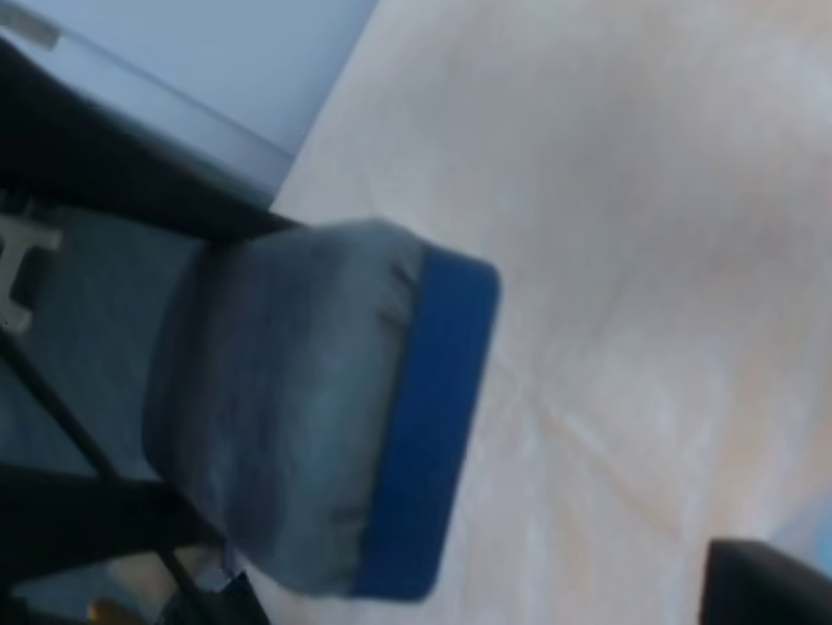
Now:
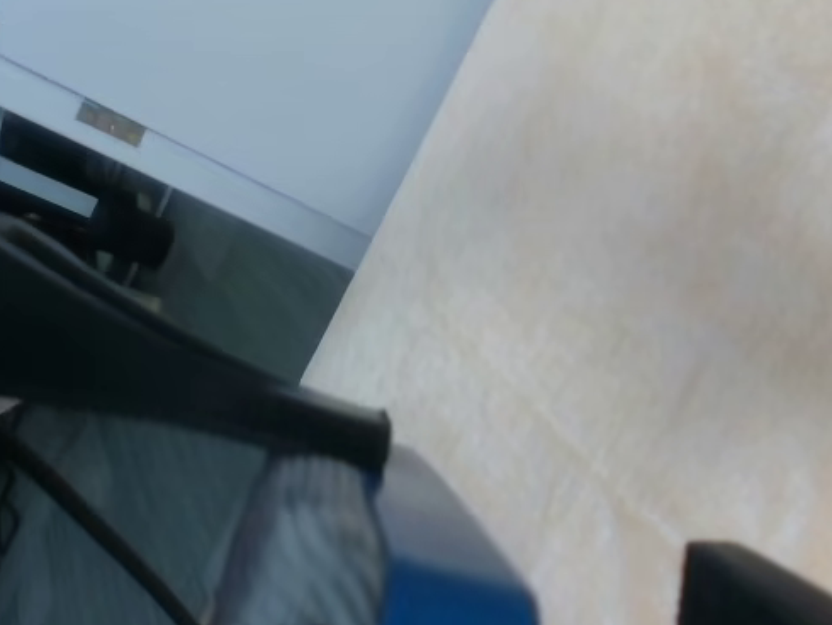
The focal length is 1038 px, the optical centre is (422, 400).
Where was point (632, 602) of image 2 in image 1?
[554, 505]
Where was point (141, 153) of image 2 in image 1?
[55, 58]
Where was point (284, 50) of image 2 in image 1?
out of view
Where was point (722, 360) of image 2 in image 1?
[646, 274]
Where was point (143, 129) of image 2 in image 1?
[58, 33]
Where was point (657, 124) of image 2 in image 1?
[588, 42]
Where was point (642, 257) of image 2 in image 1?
[571, 173]
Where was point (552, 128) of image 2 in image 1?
[483, 44]
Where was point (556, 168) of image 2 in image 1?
[486, 85]
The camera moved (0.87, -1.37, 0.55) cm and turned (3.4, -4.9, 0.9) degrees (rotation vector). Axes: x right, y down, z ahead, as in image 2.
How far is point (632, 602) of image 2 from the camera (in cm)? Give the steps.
Same point in image 1: (554, 505)
Lens distortion: small
Corrected for the turn = (554, 505) rotated by (-3.4, 4.9, -0.9) degrees = (649, 567)
Parallax in y = 567 - 602 = -35 px
Pixels from centre = 567 - 400 = 167 px
Depth = (focal length * move down - pixels from centre * move ahead) / parallax = (1038 * (-1.37) - 167 * 0.55) / (-35) = (-1422.06 - 91.85) / (-35) = -1513.91 / (-35) = 43.3 cm
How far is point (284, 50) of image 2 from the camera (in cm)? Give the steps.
Same point in image 1: out of view, so can't triangulate
Depth ≈ 80.1 cm
